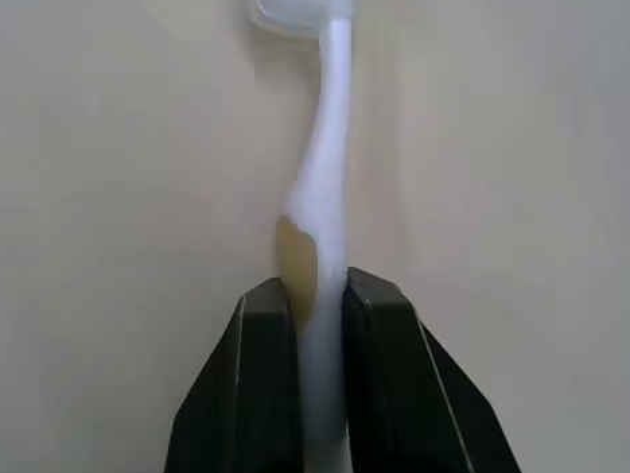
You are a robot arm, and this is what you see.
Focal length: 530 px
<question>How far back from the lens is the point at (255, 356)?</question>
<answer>About 65 mm from the camera.</answer>
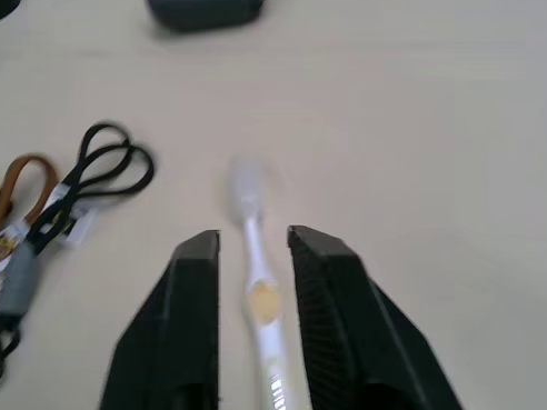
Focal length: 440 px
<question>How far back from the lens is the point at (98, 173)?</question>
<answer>About 248 mm from the camera.</answer>
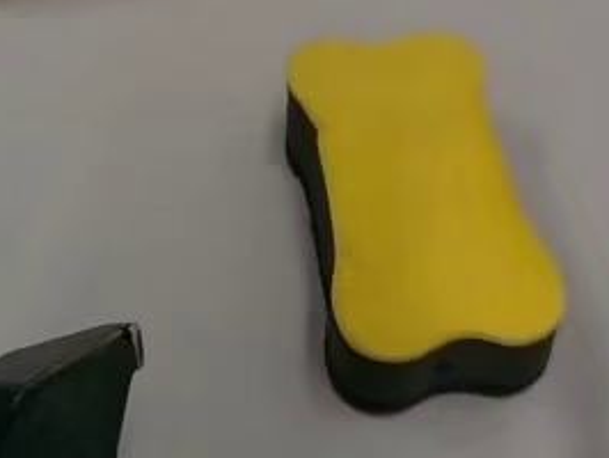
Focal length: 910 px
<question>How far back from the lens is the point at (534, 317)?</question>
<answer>About 141 mm from the camera.</answer>
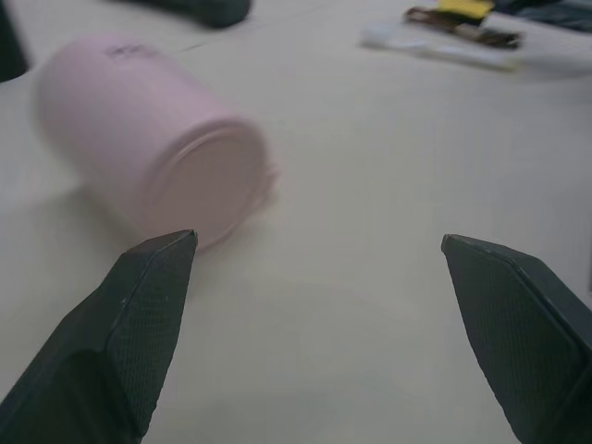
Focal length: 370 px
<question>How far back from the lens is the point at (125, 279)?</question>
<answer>About 67 mm from the camera.</answer>
